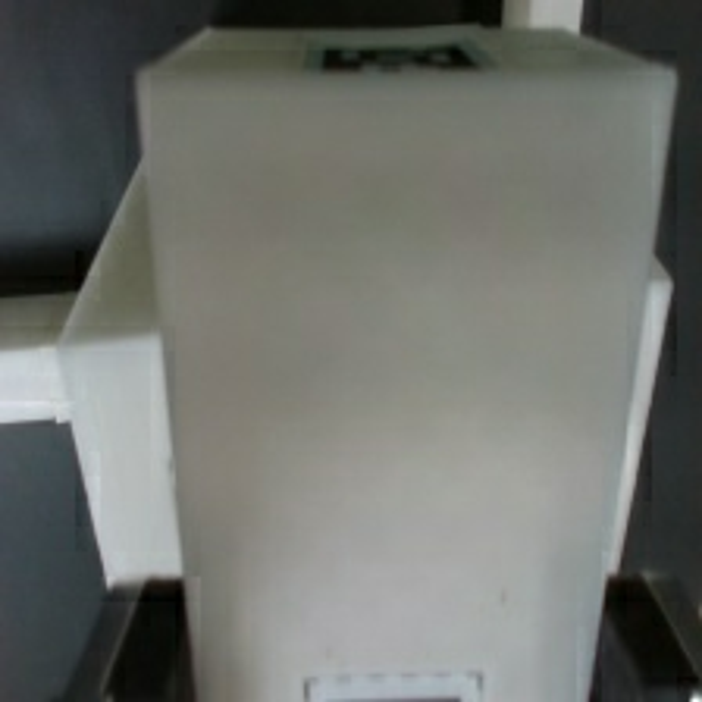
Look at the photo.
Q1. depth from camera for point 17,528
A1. Approximately 263 mm

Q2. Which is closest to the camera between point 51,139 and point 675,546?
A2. Point 51,139

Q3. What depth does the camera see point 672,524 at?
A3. Approximately 303 mm

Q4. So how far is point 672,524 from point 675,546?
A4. Approximately 12 mm

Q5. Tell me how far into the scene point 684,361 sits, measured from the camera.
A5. Approximately 270 mm

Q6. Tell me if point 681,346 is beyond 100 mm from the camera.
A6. Yep

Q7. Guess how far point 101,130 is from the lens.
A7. Approximately 212 mm

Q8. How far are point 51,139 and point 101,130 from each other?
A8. Approximately 21 mm

